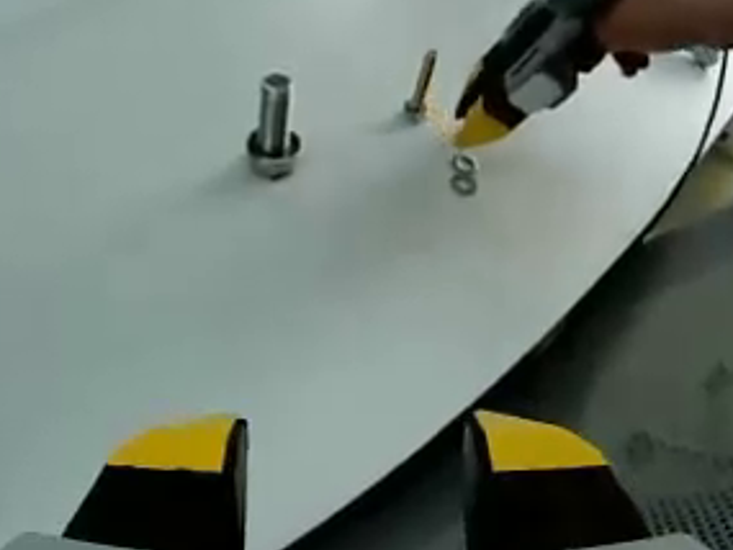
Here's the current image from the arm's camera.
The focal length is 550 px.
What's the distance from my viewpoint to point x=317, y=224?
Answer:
0.332 m.
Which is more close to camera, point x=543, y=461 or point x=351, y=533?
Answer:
Point x=543, y=461.
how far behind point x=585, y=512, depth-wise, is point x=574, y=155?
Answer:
0.336 m.
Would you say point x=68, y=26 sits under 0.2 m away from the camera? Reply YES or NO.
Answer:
NO.
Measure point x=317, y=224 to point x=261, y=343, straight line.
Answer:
0.087 m.
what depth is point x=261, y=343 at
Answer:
0.282 m.
